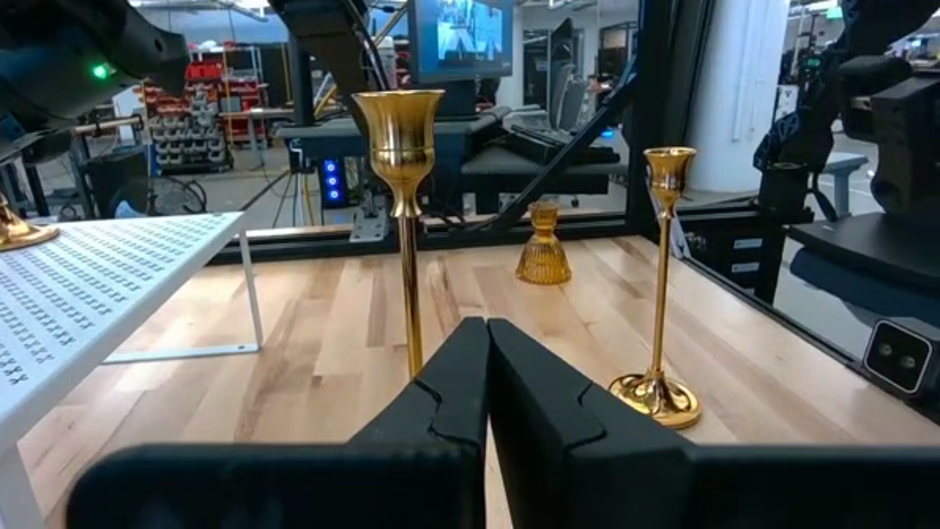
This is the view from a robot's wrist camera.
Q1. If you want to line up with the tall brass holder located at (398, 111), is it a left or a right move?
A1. Left

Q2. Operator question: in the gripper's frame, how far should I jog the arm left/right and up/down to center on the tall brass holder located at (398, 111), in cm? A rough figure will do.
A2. 3cm left, 4cm up

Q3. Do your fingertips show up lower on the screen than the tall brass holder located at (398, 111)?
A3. Yes

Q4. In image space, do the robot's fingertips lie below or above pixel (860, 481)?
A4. Above

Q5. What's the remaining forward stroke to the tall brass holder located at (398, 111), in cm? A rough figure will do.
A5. 9cm

